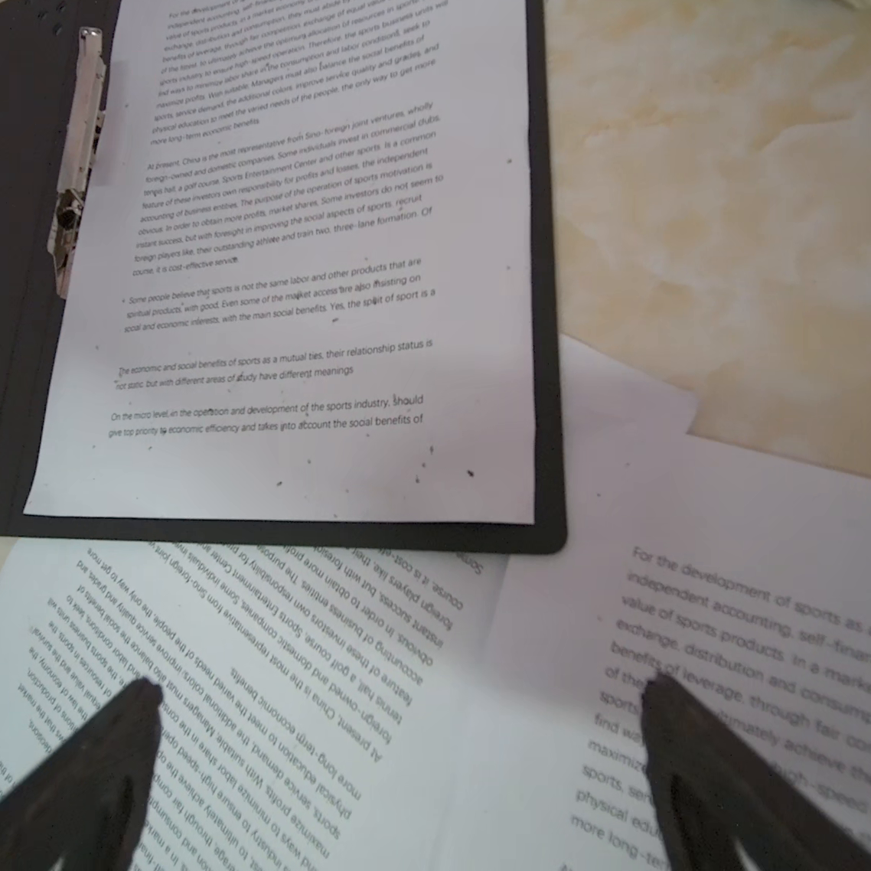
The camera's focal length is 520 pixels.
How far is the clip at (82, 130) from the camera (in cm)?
25.4
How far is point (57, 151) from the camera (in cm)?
27.4
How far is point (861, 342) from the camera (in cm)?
14.5
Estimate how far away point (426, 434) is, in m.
0.17
